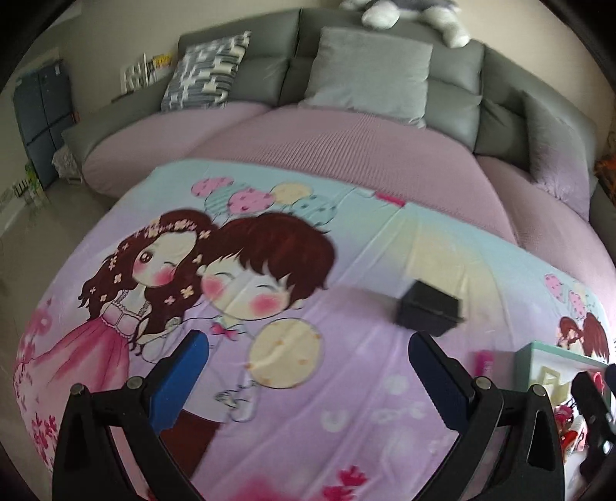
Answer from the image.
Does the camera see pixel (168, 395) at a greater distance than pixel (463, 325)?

no

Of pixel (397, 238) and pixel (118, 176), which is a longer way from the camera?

pixel (118, 176)

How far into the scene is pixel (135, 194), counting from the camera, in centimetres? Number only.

33.3

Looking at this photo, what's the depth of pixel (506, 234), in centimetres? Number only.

33.5

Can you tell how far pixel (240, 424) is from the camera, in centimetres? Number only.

15.0

